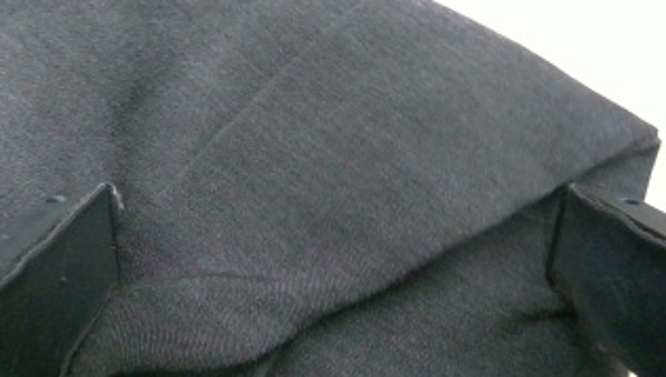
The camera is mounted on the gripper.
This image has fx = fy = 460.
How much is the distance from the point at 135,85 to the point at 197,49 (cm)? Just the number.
1.7
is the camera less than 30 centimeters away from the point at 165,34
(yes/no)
Yes
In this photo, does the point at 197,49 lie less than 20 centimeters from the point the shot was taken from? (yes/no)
Yes
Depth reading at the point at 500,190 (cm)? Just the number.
9.6
